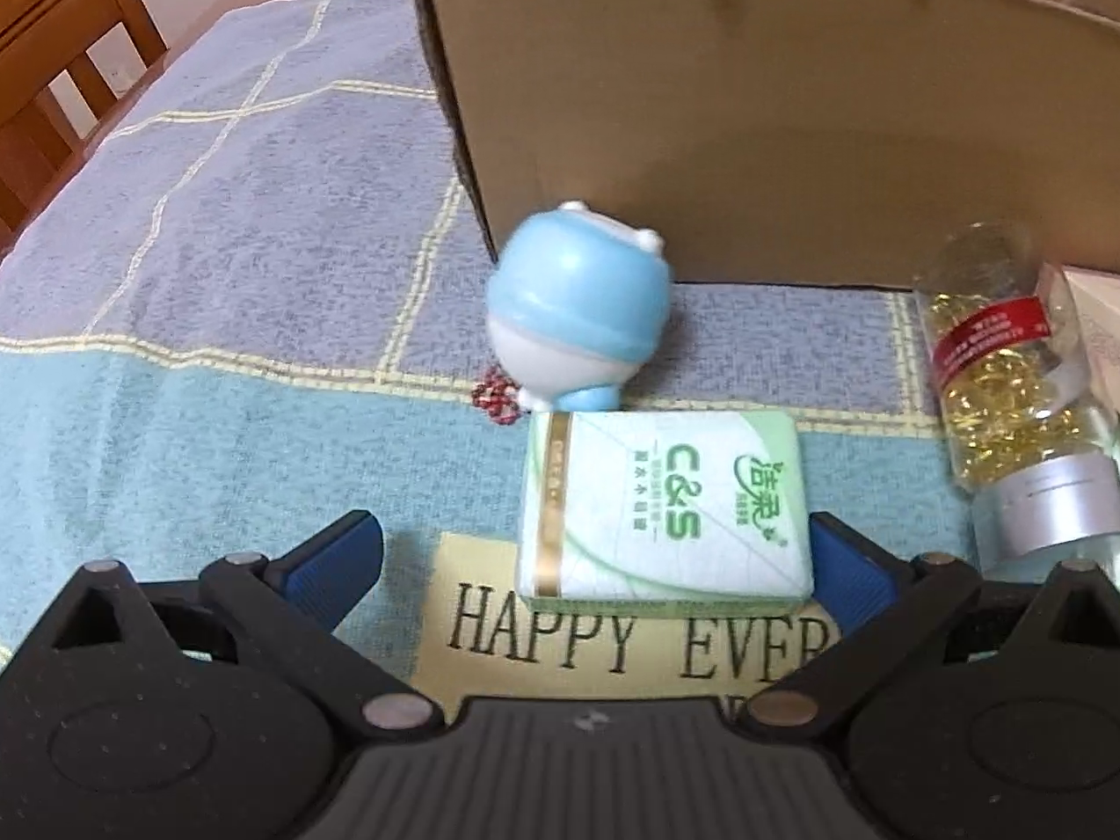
**Question:** The light blue toy is how far from the camera?
**Answer:** 15.1cm

**Question:** check: width of the green-printed tissue pack at (x=649, y=511) < 9cm?
**Answer:** Yes

**Question:** need distance the light blue toy at (x=580, y=285) to the cardboard box at (x=800, y=114)
**Answer:** 6.5cm

